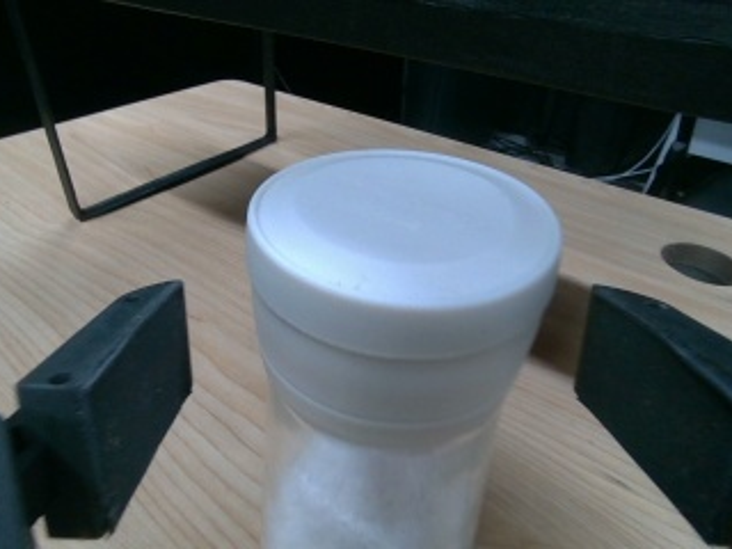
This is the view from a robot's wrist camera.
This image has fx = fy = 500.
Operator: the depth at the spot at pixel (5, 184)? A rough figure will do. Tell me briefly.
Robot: 12 inches from the camera.
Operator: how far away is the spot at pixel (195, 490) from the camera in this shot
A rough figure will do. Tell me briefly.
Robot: I'd say 6 inches.
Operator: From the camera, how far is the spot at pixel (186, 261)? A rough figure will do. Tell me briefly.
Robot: Close to 10 inches.
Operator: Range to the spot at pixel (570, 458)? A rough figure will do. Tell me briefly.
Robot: The depth is 7 inches.
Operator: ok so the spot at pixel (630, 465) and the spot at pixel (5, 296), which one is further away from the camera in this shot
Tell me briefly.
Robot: The spot at pixel (5, 296) is deeper.
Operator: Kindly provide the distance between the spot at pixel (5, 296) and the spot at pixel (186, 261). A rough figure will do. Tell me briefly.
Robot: It's about 3 inches.
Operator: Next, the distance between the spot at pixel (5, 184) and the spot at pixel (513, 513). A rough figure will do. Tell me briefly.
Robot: Straight line: 14 inches.
